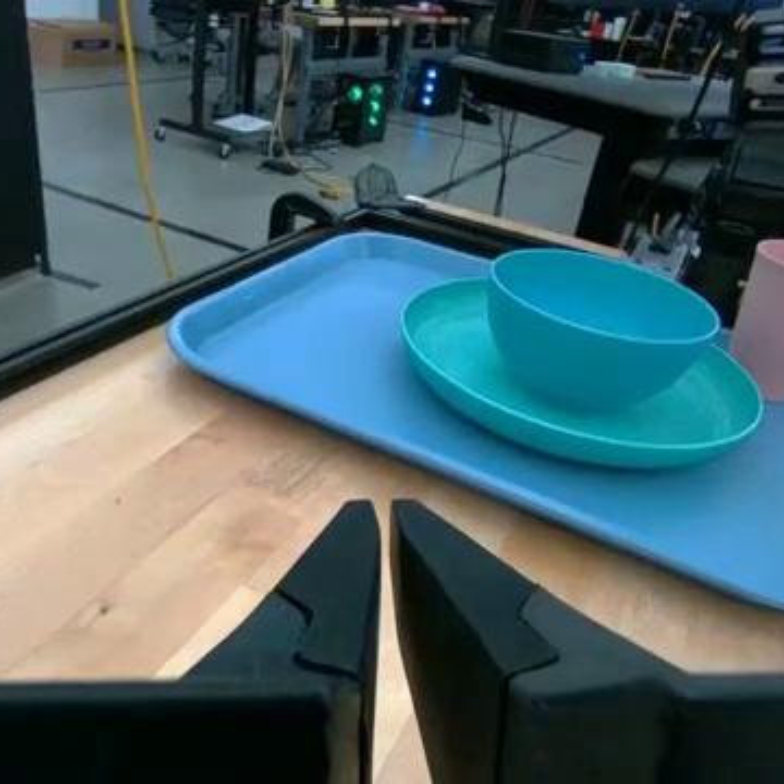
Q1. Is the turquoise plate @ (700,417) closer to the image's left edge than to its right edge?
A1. No.

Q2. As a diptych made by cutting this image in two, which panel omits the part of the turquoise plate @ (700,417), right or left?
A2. Left.

